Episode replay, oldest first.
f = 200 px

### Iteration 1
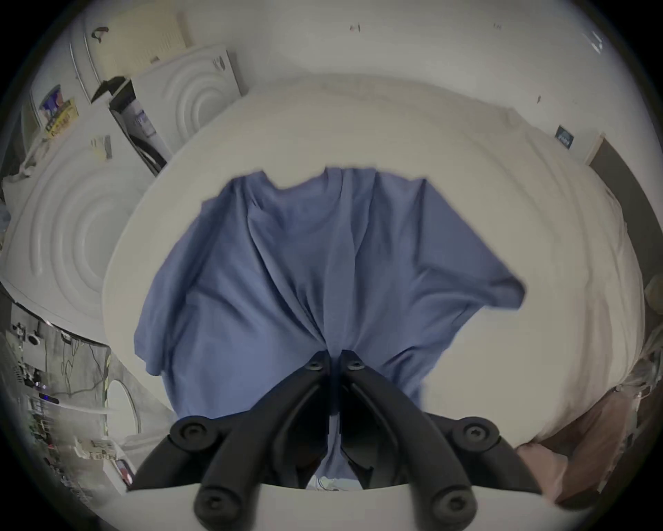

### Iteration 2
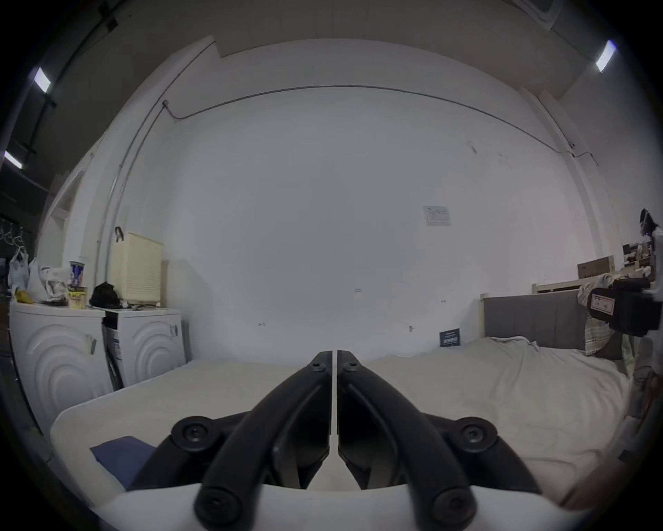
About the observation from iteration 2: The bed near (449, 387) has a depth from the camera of 58.6 cm.
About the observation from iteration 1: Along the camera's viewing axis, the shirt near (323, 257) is 20.1 cm out.
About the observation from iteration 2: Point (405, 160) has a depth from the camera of 140.8 cm.
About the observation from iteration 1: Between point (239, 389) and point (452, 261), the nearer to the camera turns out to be point (239, 389).
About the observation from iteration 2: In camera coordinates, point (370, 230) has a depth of 130.7 cm.
